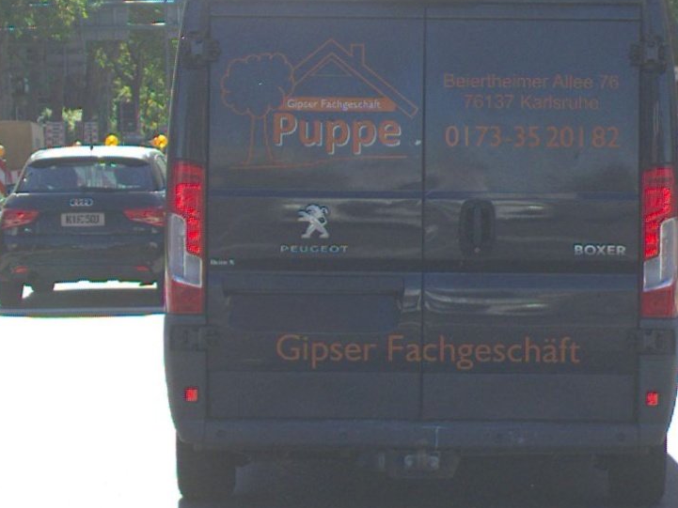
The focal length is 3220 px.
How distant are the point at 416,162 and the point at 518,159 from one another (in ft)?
1.27

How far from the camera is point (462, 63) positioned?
12081 millimetres

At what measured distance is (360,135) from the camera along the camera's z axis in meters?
12.1

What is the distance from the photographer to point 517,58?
12.1 m

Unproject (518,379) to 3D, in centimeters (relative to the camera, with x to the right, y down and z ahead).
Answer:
(68, 48, 1222)

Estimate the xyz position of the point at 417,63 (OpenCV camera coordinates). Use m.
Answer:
(0.30, -0.71, 12.10)

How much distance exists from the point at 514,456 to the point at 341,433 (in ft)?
2.18

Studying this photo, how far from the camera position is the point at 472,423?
39.8 feet

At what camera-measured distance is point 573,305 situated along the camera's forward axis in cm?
1213

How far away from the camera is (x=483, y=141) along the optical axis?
12113mm

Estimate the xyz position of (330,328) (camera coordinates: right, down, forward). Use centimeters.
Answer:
(-3, 28, 1217)

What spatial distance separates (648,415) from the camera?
477 inches

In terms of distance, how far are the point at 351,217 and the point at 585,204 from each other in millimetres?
891

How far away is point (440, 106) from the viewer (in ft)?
39.7

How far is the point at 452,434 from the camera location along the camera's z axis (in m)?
12.2

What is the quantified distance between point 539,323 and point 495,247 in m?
0.35

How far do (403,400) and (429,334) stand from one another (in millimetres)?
267

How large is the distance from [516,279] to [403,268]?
427 millimetres
